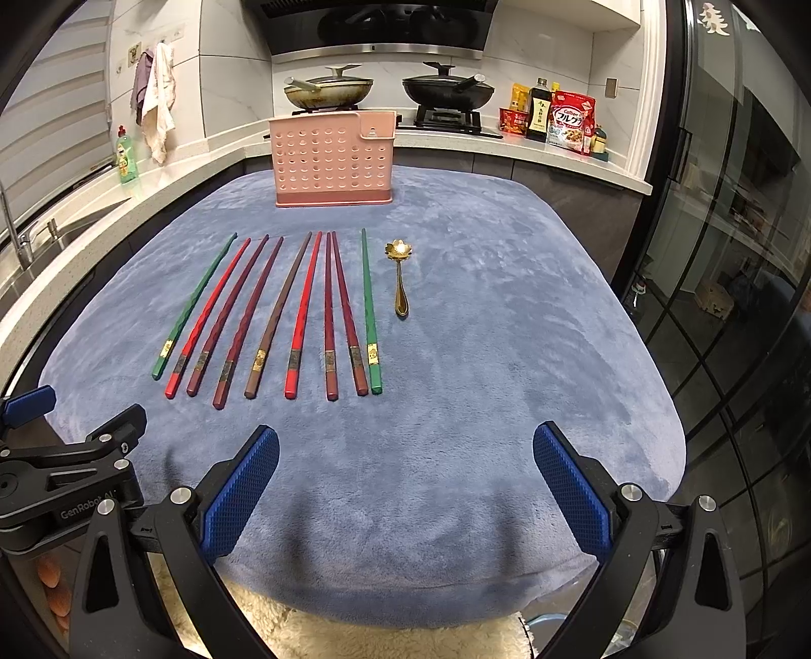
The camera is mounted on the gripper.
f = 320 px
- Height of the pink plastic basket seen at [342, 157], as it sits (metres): 0.133
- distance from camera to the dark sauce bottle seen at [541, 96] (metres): 0.810
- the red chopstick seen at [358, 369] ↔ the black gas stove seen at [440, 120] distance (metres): 1.060
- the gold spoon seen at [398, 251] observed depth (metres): 0.320
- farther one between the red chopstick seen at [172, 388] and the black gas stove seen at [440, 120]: black gas stove
